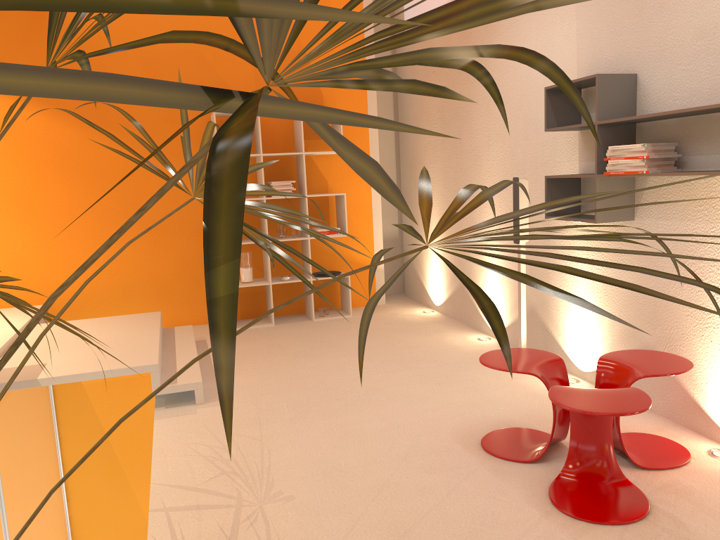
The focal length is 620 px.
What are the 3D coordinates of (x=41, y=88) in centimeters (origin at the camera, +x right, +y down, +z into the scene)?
(-18, -10, 35)

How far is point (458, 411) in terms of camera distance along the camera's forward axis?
3606 mm

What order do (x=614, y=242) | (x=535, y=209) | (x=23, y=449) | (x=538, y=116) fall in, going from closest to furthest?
1. (x=535, y=209)
2. (x=614, y=242)
3. (x=538, y=116)
4. (x=23, y=449)

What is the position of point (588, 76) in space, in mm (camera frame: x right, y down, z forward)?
(1226, -1037, 3350)

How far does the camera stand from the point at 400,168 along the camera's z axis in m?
7.06

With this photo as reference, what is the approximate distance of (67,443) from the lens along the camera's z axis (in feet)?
19.4

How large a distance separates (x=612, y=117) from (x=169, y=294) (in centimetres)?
429

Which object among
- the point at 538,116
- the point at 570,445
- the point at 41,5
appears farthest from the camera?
the point at 538,116

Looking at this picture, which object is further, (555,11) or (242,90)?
(242,90)

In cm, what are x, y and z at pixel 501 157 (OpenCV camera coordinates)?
(108, -86, 477)

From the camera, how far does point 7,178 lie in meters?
5.48

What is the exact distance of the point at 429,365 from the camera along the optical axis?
14.8 ft

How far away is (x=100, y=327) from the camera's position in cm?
489

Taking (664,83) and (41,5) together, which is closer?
(41,5)

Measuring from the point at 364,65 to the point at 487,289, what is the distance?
4709 mm

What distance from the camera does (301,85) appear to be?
0.57 meters

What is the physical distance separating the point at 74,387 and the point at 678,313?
16.9 ft

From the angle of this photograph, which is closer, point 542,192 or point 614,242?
point 614,242

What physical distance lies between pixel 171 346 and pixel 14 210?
83.1 inches

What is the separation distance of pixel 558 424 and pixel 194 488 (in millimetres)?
1732

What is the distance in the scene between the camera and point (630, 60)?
3388mm

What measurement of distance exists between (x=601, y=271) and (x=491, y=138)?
1.59m

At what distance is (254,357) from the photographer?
4.91 m
